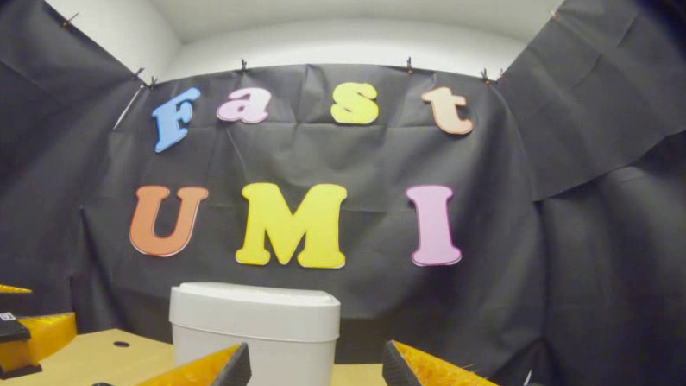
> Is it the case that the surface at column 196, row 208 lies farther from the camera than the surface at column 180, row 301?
Yes.
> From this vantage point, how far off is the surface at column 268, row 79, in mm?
1166
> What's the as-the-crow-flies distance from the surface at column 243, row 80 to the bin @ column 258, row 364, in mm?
1313
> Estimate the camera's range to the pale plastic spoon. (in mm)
Not in view.
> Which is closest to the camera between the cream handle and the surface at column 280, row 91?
Not in the image.
